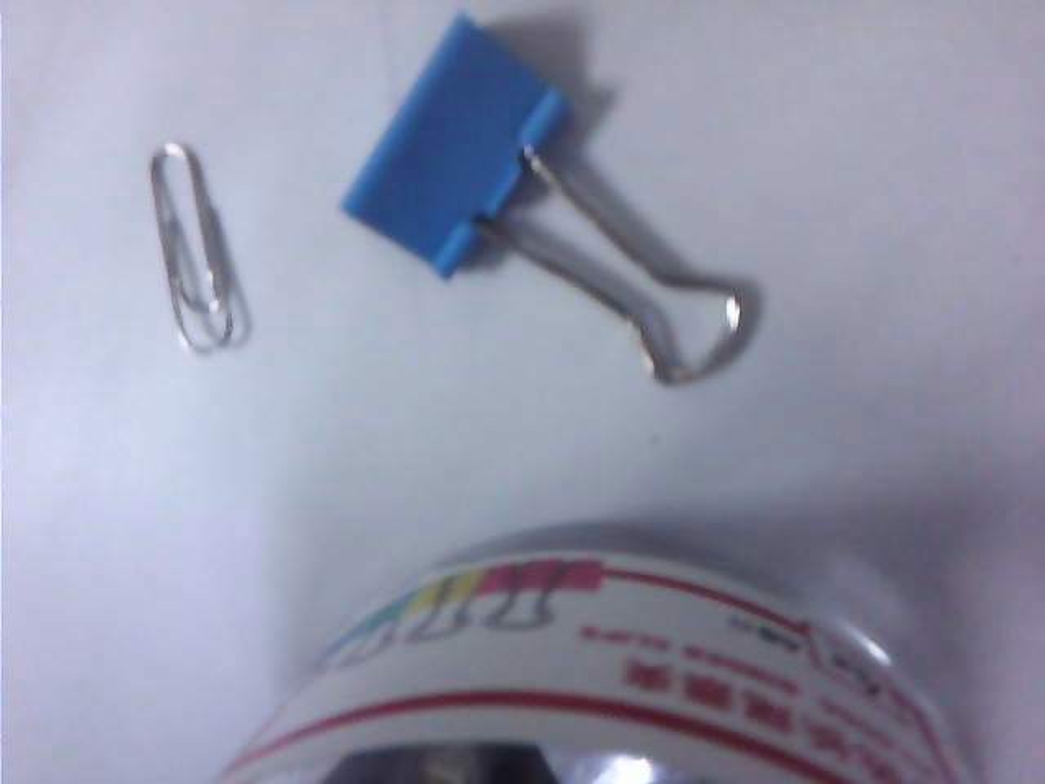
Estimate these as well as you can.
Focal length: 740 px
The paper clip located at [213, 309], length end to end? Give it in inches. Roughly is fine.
about 1 inch
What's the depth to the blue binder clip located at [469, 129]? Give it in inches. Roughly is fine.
about 3 inches
